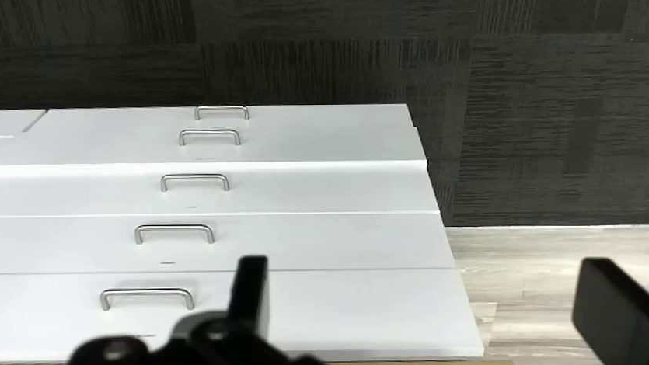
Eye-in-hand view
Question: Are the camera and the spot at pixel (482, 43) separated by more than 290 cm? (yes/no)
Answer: No.

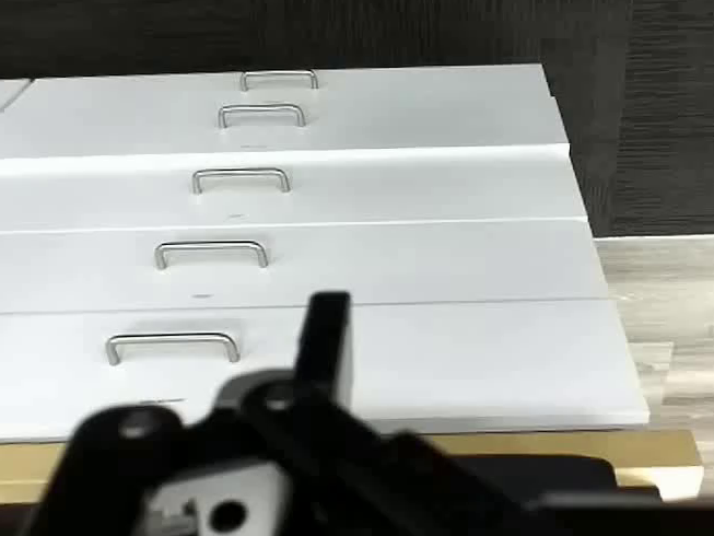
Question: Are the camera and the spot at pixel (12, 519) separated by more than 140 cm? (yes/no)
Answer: No.

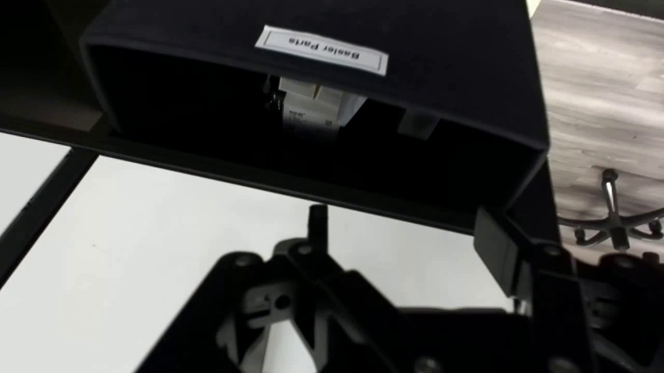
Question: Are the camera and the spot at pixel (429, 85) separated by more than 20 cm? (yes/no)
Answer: Yes.

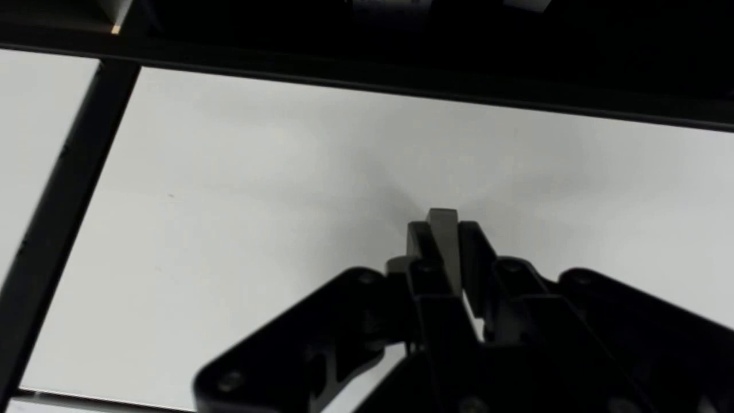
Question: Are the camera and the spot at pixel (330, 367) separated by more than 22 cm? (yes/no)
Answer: No.

